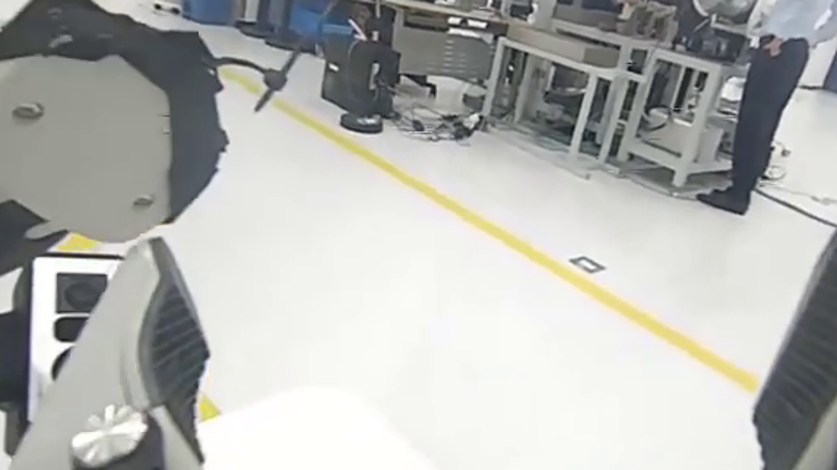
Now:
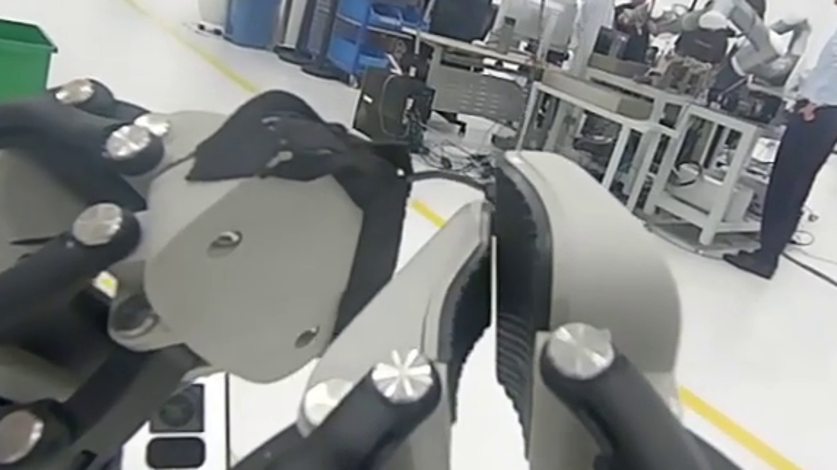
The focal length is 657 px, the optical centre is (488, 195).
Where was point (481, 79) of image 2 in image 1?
[447, 39]
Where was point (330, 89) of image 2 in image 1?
[297, 60]
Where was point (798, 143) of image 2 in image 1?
[764, 80]
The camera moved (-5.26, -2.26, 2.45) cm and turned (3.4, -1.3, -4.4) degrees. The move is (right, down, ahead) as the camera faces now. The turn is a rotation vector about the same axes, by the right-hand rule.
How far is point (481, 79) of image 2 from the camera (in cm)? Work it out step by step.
Match in image 1: (447, 39)
Lens distortion: small
Corrected for the turn = (447, 39) rotated by (-3.4, 1.3, 4.4) degrees = (473, 78)
Disparity in x = 473 - 481 = -8 px, too small to triangulate
Estimated depth ~ 439.2 cm
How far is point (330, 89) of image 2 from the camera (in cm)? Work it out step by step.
Match in image 1: (297, 60)
Lens distortion: small
Corrected for the turn = (297, 60) rotated by (-3.4, 1.3, 4.4) degrees = (324, 87)
Disparity in x = 324 - 330 = -6 px, too small to triangulate
Estimated depth ~ 488.5 cm
